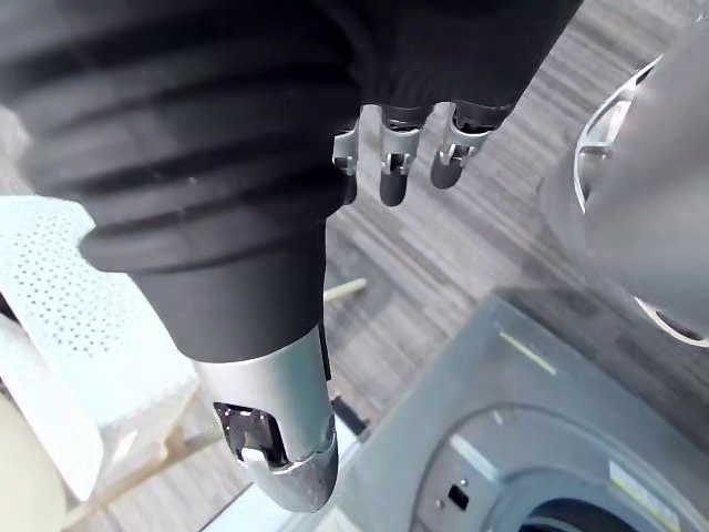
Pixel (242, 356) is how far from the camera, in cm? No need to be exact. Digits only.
7
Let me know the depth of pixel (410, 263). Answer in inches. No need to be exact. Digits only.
31
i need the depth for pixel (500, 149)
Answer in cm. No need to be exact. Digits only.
62
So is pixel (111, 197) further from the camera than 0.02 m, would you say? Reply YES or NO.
YES
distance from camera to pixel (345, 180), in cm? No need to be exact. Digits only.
7
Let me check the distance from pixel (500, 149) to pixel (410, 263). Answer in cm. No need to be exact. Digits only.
29
